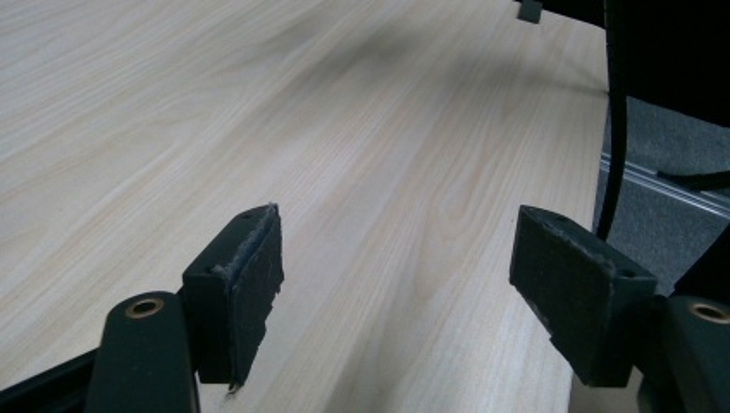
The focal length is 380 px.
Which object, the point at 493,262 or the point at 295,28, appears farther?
the point at 295,28

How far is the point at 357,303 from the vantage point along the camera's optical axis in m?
0.164

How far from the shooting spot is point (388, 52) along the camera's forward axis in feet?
0.963

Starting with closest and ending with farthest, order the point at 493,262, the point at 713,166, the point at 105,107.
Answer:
the point at 493,262 → the point at 105,107 → the point at 713,166

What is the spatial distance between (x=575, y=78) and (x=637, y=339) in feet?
0.944

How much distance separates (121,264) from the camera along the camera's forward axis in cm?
16.5

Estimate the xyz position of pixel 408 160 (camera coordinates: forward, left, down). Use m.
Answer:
(0.222, -0.026, -0.027)

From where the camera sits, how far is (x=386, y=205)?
19.9 centimetres

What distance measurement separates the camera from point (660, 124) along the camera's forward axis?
1.387 meters

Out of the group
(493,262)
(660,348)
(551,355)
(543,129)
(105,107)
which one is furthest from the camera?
(543,129)

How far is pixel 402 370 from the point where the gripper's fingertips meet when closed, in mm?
68

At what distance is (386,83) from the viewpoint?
0.268 meters

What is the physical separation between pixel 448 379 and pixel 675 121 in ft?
5.732

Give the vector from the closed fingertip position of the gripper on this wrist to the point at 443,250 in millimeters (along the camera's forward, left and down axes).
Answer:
(72, -29, 14)

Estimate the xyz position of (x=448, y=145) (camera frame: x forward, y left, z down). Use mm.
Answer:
(233, -52, -38)

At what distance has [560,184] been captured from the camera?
221 millimetres

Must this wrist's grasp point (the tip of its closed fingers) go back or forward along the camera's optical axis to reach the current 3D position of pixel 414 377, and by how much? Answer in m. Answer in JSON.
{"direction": "forward", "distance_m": 0.034}

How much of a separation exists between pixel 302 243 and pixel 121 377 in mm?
130

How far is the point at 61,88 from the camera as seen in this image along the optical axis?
0.232m

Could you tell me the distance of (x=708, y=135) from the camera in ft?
4.507

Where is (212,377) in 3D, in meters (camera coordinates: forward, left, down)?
(0.071, 0.029, 0.033)

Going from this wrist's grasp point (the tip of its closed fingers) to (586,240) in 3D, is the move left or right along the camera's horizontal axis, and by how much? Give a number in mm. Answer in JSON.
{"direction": "right", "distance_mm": 38}

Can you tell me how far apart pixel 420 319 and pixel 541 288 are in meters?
0.082

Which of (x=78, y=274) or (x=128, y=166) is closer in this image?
(x=78, y=274)

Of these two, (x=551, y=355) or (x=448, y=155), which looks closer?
(x=551, y=355)

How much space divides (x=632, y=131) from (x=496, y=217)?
1.477 m

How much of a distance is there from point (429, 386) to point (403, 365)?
1.2 centimetres
